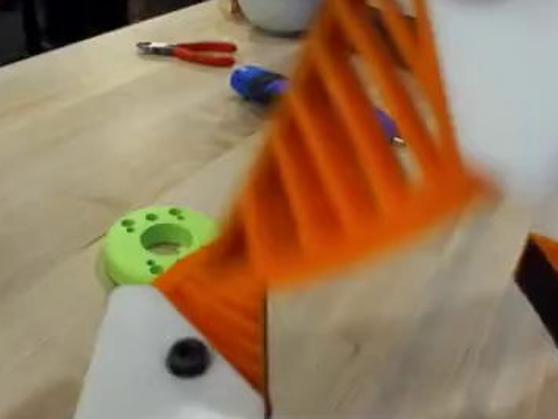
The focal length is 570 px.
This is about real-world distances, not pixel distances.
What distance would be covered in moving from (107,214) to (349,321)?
0.214 m

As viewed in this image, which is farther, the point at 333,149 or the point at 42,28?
the point at 42,28

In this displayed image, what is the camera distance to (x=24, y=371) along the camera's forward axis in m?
0.330

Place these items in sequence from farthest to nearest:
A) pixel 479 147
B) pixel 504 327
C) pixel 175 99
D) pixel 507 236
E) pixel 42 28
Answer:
pixel 42 28, pixel 175 99, pixel 507 236, pixel 504 327, pixel 479 147

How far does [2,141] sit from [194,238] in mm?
251

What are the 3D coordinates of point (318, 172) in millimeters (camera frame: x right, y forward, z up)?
(7, 103, 7)

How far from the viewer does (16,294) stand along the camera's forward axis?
38.0cm

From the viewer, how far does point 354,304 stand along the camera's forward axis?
41.0cm

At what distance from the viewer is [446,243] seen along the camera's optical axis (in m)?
0.482

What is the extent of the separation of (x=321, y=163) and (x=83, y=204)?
1.339 feet

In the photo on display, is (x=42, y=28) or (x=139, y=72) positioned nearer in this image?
(x=139, y=72)

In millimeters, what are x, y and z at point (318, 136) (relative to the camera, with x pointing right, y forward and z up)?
(7, 100, 13)

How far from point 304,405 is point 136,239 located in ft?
0.549

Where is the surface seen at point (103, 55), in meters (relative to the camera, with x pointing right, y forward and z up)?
(-0.229, 0.741, 0.201)

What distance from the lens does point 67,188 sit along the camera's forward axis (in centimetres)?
48.7

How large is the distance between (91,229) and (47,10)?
2738 mm

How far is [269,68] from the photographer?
768 millimetres

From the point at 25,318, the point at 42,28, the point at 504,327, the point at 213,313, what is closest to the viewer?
the point at 213,313

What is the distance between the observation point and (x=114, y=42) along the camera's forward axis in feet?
2.549

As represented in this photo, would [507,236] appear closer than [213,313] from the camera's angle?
No

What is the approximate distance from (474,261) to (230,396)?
1.351ft

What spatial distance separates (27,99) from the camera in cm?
61.4

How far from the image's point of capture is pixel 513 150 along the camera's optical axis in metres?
0.083
